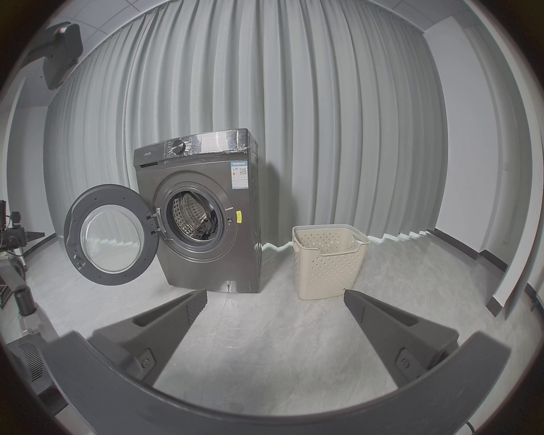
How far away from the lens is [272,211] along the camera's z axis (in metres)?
1.188

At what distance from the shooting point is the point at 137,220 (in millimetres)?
529

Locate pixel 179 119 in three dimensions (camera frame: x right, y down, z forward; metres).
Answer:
(-0.721, -0.761, 0.902)

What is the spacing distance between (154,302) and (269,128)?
4.581 ft

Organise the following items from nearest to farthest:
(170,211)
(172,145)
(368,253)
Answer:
(172,145)
(170,211)
(368,253)

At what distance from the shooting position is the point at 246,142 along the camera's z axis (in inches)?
20.59

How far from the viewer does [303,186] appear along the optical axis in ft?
3.766

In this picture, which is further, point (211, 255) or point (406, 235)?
point (406, 235)

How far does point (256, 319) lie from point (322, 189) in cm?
102.1

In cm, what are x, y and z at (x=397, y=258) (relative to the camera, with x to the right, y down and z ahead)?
(109.1, 36.0, 100.8)

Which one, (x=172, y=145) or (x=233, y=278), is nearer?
(x=172, y=145)

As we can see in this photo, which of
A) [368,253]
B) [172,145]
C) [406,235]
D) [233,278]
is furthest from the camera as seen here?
[406,235]

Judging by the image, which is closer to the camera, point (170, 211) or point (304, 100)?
point (170, 211)

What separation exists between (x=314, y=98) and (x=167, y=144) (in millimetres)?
1033

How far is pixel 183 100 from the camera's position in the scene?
86.4 centimetres

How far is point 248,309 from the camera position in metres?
0.692

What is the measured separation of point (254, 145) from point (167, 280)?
95.7 cm

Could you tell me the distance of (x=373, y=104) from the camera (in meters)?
0.883

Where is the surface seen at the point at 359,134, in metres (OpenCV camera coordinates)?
(0.706, -0.667, 0.983)

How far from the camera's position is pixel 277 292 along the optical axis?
81.1 cm

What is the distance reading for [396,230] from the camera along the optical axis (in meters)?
1.291

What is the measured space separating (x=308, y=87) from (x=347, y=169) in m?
0.719

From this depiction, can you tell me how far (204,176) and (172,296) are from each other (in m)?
0.746
